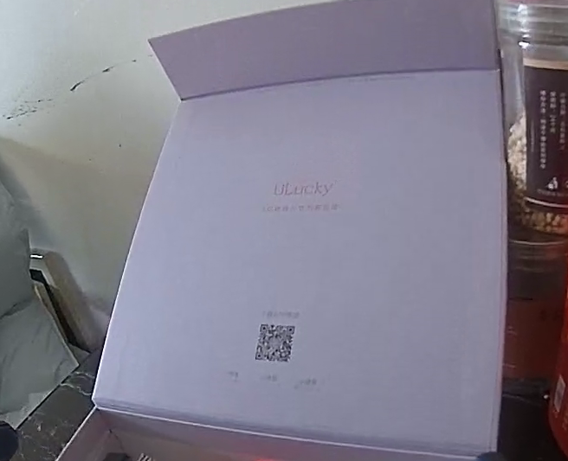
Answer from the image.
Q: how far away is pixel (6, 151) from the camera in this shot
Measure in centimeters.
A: Roughly 80.7 centimeters
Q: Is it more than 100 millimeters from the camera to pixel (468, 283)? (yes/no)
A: Yes
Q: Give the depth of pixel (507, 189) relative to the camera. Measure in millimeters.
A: Roughly 273 millimeters
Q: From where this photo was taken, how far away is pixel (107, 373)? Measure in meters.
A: Roughly 0.296 meters
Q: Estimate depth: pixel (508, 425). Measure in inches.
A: Roughly 11.1 inches
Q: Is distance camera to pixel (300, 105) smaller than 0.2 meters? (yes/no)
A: No
